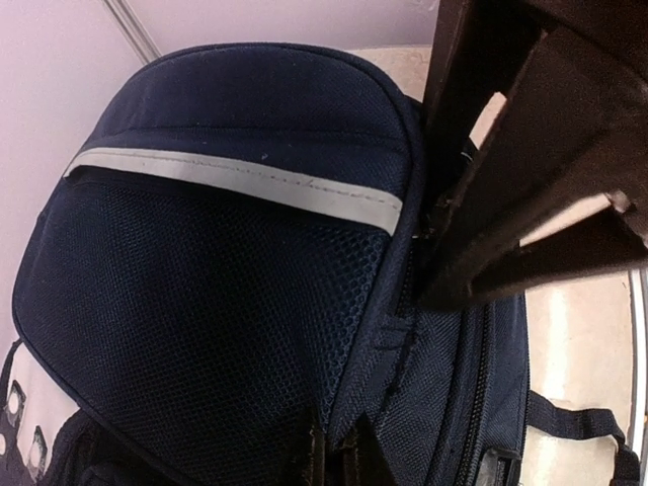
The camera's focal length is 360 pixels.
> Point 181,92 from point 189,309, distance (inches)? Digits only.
3.5
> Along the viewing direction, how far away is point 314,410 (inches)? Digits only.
3.3
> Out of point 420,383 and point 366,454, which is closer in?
point 366,454
